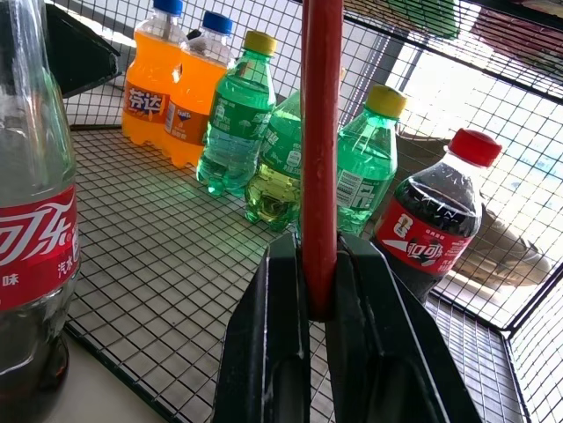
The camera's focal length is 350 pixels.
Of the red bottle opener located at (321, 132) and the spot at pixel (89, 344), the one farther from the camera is the spot at pixel (89, 344).
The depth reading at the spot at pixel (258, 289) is 6.9 centimetres.
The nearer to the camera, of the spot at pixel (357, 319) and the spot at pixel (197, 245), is the spot at pixel (357, 319).
